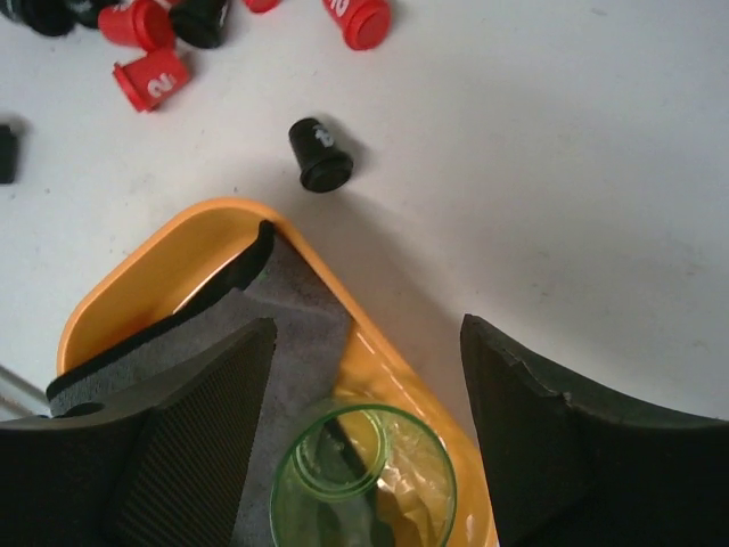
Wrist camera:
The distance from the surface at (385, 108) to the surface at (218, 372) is 24.7 cm.
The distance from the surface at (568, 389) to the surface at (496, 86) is 25.9 cm.
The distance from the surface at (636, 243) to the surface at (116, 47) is 38.9 cm.
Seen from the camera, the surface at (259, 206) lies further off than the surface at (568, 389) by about 15.4 cm.
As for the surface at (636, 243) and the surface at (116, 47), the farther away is the surface at (116, 47).
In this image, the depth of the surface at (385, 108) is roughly 30.1 cm.
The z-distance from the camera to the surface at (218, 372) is 9.9 cm.
